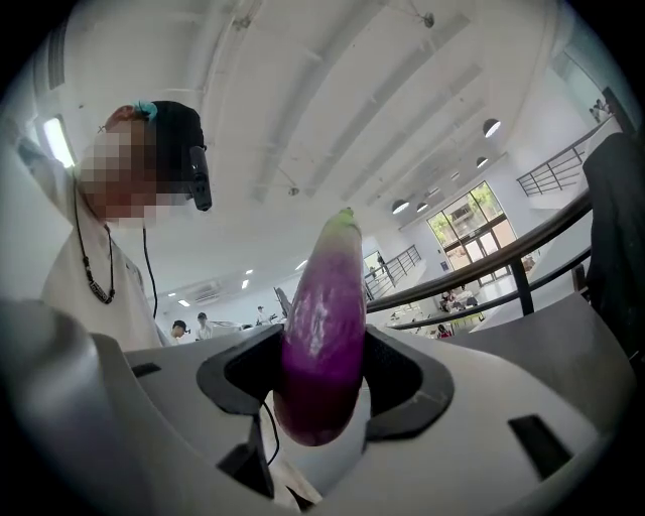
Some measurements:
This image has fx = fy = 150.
Between point (378, 121) and the eggplant located at (328, 324), the distance is 382 cm.
Between point (444, 192) and the eggplant located at (328, 324), the one that lies farther from the camera is point (444, 192).
From the lens, point (314, 117) is about 203 cm away.
Point (432, 150) is at a depth of 340 cm.
The camera sees point (260, 183) at a depth of 272 cm.
